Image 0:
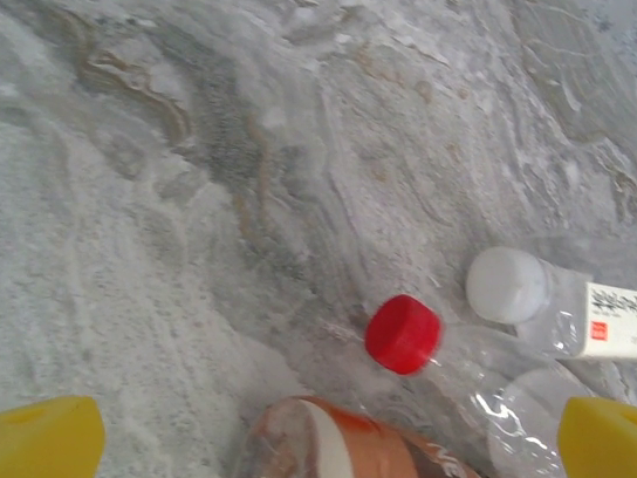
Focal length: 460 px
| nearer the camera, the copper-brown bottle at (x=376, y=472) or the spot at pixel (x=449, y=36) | the copper-brown bottle at (x=376, y=472) |
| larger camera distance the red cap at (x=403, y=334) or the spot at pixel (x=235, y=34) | the spot at pixel (x=235, y=34) |
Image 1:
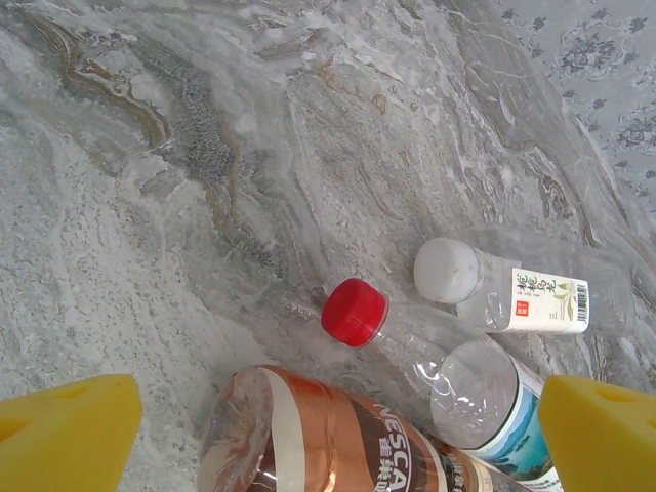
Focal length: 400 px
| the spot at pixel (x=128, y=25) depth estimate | 21.2 cm |
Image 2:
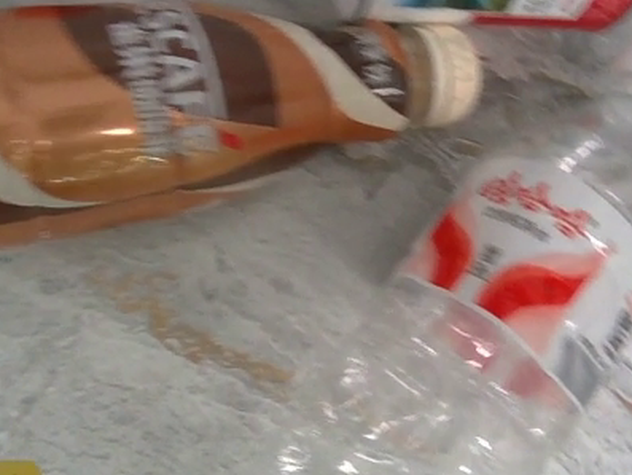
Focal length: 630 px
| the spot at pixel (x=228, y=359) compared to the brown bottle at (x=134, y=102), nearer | the brown bottle at (x=134, y=102) |
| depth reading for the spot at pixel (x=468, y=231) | 17.2 cm |
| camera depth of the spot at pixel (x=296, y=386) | 20.4 cm |
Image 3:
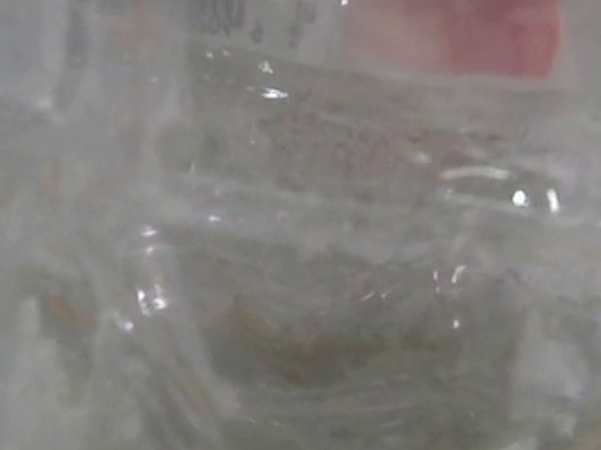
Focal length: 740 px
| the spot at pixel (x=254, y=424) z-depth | 9.2 cm |
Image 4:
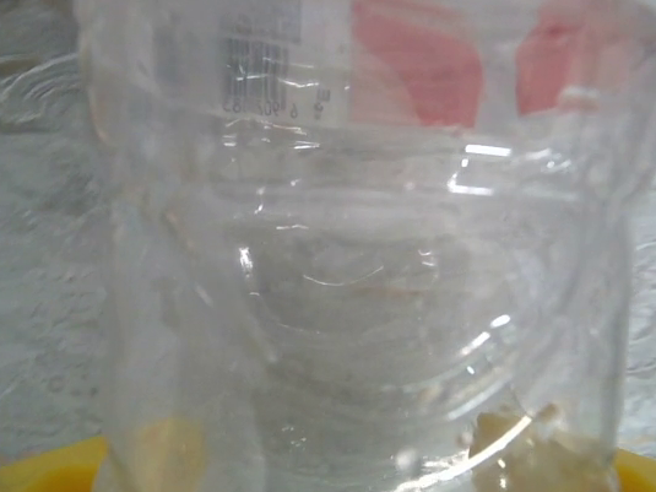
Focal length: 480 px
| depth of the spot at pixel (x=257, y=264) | 13.1 cm |
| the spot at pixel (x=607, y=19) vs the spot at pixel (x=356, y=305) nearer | the spot at pixel (x=356, y=305) |
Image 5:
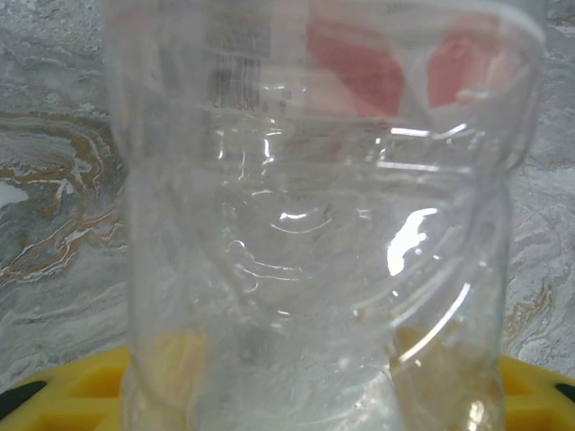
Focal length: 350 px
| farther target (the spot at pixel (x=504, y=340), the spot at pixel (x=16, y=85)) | the spot at pixel (x=504, y=340) |
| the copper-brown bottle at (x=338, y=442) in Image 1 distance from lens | 15.4 cm |
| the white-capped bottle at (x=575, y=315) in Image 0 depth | 23.4 cm |
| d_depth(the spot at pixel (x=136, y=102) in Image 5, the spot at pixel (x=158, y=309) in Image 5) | 2.5 cm |
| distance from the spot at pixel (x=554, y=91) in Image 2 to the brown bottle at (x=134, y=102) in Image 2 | 16.2 cm |
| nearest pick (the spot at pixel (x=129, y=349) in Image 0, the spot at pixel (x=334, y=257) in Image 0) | the spot at pixel (x=129, y=349) in Image 0 |
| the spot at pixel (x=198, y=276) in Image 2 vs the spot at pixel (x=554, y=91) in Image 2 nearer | the spot at pixel (x=198, y=276) in Image 2 |
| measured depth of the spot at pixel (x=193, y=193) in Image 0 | 20.7 cm |
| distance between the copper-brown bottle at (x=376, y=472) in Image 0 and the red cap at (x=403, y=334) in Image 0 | 5.6 cm |
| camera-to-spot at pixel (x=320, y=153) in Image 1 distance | 25.6 cm |
